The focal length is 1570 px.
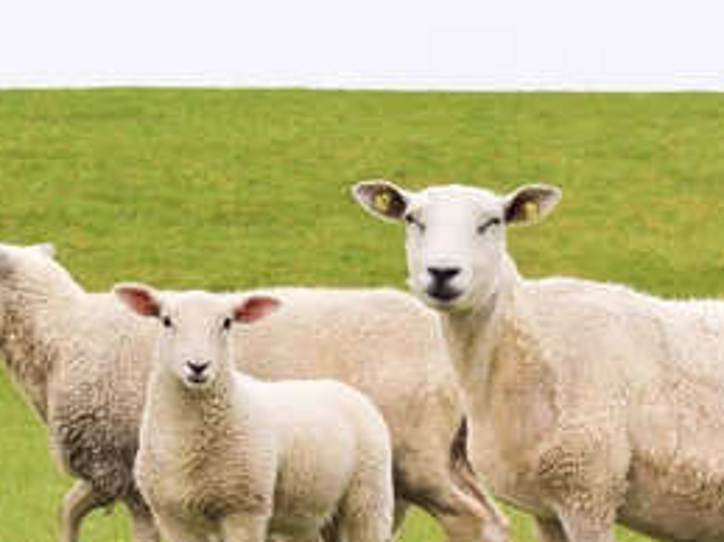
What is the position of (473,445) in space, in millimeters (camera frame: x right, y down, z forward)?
(564, 881, 7904)

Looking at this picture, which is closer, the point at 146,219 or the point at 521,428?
the point at 521,428

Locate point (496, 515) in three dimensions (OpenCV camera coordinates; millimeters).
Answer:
(886, 1616, 10334)

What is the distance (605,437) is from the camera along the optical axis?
7621 mm

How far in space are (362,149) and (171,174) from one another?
5.66 meters

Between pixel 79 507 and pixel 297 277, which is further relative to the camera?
pixel 297 277

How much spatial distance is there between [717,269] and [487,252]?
29.9m

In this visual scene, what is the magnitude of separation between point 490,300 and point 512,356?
301 mm

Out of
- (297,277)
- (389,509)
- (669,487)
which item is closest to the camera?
(669,487)

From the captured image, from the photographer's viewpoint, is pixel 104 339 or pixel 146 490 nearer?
pixel 146 490

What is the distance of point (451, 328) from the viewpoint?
7.91 meters

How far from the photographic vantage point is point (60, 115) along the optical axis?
4887 cm

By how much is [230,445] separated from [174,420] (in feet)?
1.13

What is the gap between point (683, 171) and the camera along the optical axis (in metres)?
44.2

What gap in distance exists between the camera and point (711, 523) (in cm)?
777

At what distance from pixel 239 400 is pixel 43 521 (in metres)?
7.87

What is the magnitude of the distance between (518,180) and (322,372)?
103 feet

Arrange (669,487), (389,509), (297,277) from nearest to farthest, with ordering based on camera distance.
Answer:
(669,487) < (389,509) < (297,277)

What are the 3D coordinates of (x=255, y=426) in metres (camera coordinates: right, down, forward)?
(-0.57, 0.83, 8.39)

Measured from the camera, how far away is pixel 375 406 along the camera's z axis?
1000 centimetres

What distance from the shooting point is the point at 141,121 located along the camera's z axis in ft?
159

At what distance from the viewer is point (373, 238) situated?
3825cm

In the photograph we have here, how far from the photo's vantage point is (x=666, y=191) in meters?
42.2
